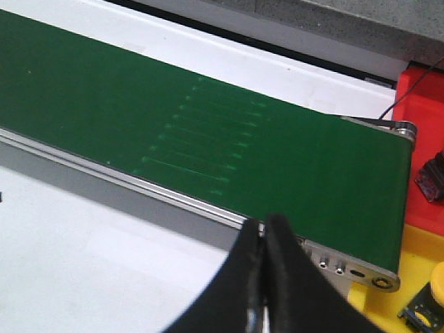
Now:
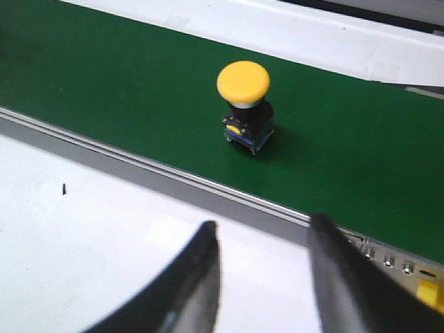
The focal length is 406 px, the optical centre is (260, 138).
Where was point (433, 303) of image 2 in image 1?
[362, 308]
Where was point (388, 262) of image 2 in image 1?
[323, 262]
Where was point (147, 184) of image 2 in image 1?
[91, 195]
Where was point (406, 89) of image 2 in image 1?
[341, 117]
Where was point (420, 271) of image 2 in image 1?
[351, 271]
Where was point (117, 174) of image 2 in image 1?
[61, 184]
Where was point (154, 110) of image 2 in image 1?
[108, 119]
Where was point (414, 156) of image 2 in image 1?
[347, 172]
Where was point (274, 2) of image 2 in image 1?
[227, 41]
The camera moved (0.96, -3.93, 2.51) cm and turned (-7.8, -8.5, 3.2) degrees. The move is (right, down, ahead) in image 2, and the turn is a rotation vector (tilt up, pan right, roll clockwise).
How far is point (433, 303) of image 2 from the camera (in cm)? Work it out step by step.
In image 1: (362, 308)
Lens distortion: small
Without the rotation = (362, 308) rotated by (7.8, 8.5, -3.2) degrees = (431, 245)
Disparity in y = 245 − 303 = -58 px
Pixels from centre = 245 − 138 = 107 px
Depth = (focal length × move down − pixels from centre × move ahead) / disparity = (406 × (-3.93) − 107 × 2.51) / (-58) = (-1595.58 − 268.57) / (-58) = -1864.15 / (-58) = 32.1 cm
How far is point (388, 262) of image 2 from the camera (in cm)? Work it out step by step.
In image 1: (323, 262)
Lens distortion: small
Without the rotation = (323, 262) rotated by (7.8, 8.5, -3.2) degrees = (389, 201)
Disparity in y = 201 − 262 = -61 px
Pixels from centre = 201 − 138 = 63 px
Depth = (focal length × move down − pixels from centre × move ahead) / disparity = (406 × (-3.93) − 63 × 2.51) / (-61) = (-1595.58 − 158.13) / (-61) = -1753.71 / (-61) = 28.7 cm
